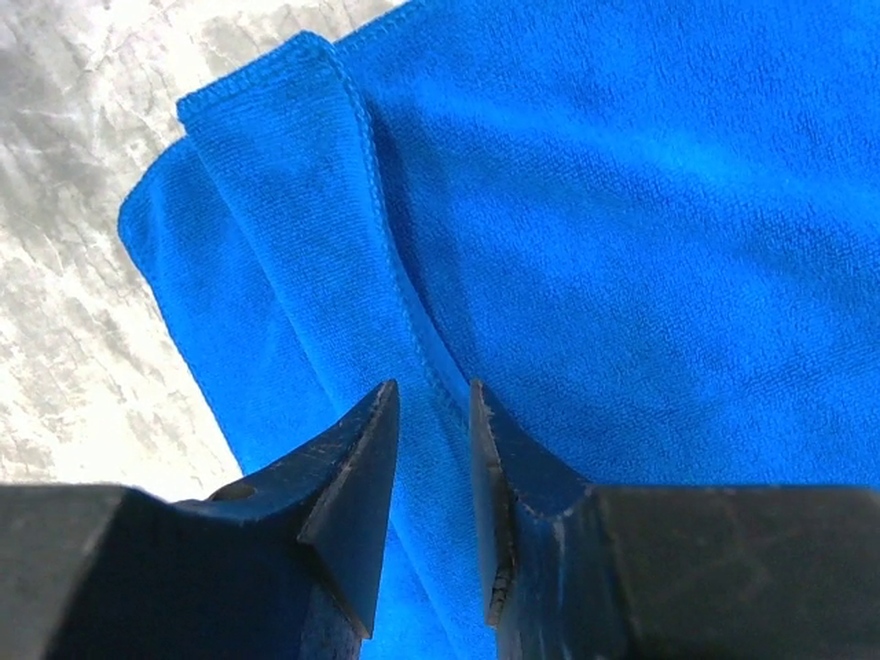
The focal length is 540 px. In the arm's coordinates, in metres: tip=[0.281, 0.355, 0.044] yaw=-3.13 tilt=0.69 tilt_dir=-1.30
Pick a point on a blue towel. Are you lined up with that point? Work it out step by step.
Blue towel: at (600, 206)
Going straight down, the gripper lands at: (443, 378)
Gap right in the image ≈ 0.043 m
Gap up in the image ≈ 0.051 m
Image right, in the arm's axes = (cos(yaw), sin(yaw)) = (cos(-3.13), sin(-3.13)) = (-1.000, -0.012)
Image up, in the arm's axes = (-sin(yaw), cos(yaw)) = (0.012, -1.000)
Move = gap right × image right + gap up × image up = 0.043 × (-1.000, -0.012) + 0.051 × (0.012, -1.000) = (-0.042, -0.052) m
New position = tip + move = (0.281, 0.355) + (-0.042, -0.052) = (0.239, 0.303) m
Length of the move = √((-0.042)² + (-0.052)²) = 0.067 m
Lined up (within 0.02 m)? 0.067 ≥ 0.02, so no
